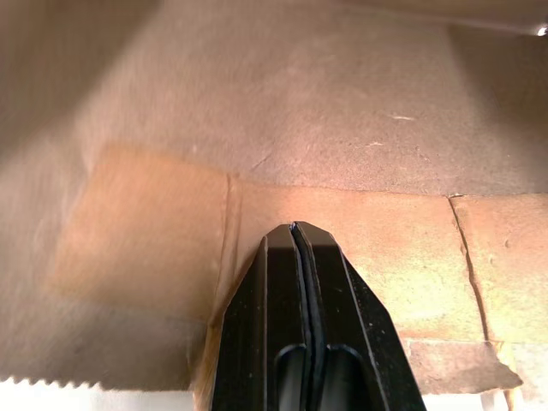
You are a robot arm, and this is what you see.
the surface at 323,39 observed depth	5.5 in.
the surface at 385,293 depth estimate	3.9 in.
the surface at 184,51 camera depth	5.1 in.
